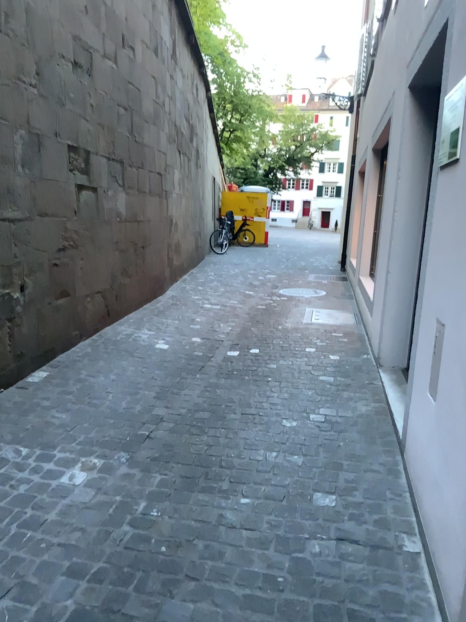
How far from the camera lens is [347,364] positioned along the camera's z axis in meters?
4.11

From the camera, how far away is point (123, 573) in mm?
1815

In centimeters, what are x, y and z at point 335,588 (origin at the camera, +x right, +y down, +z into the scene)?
(35, 96, 175)

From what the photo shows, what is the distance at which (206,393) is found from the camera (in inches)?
137

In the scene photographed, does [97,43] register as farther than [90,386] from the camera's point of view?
Yes

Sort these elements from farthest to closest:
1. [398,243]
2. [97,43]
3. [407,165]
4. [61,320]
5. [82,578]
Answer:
[97,43]
[61,320]
[398,243]
[407,165]
[82,578]

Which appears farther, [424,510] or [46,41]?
[46,41]

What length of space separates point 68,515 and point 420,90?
8.87 ft

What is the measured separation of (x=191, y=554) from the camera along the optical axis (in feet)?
6.30

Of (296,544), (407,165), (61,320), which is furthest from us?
(61,320)

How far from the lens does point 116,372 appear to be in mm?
3811

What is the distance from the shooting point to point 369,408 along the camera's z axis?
325 cm

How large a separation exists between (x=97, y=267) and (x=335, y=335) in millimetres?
2336

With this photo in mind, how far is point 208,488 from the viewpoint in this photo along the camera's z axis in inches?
92.7

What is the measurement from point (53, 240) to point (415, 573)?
323 centimetres

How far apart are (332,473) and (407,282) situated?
1.71 metres

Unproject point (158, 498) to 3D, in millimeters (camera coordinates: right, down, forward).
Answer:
(-328, 855, 2273)

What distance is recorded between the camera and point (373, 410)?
321 centimetres

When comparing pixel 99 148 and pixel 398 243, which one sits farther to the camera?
pixel 99 148

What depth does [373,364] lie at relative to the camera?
4.12 metres

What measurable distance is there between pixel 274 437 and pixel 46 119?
277 centimetres

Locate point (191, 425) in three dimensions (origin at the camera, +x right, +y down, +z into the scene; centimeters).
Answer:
(-24, 70, 300)

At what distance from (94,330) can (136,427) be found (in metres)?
1.98
